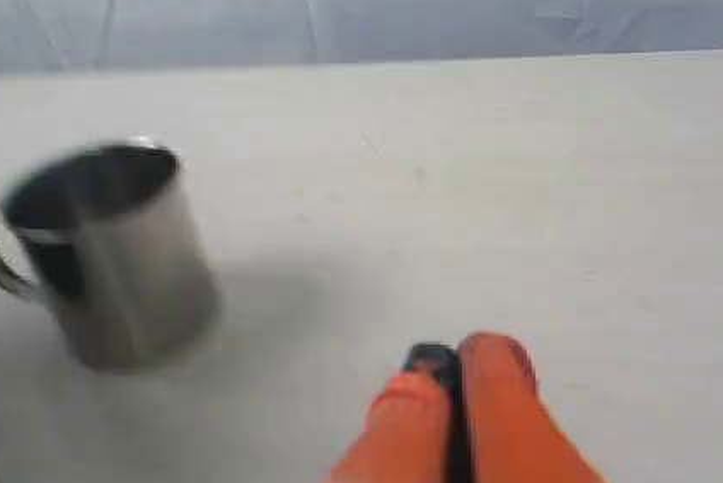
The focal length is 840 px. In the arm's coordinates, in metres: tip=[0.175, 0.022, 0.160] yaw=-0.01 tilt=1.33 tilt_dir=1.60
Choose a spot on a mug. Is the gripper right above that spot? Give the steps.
Mug: pixel (106, 251)
Spot straight below the gripper: below the picture
Error right in the picture ≈ -0.180 m
Error up in the picture ≈ 0.220 m
Picture right, in the arm's axes = (cos(yaw), sin(yaw)) = (cos(-0.01), sin(-0.01)) = (1.000, -0.010)
Picture up, in the arm's axes = (-sin(yaw), cos(yaw)) = (0.010, 1.000)
Move = error right * picture right + error up * picture up = -0.180 * (1.000, -0.010) + 0.220 * (0.010, 1.000) = (-0.178, 0.222) m
Target = tip + move = (0.175, 0.022) + (-0.178, 0.222) = (-0.003, 0.244) m
Distance to move = sqrt((-0.178)^2 + 0.222^2) = 0.285 m
Lined up (within 0.02 m)? 0.285 >= 0.02, so no
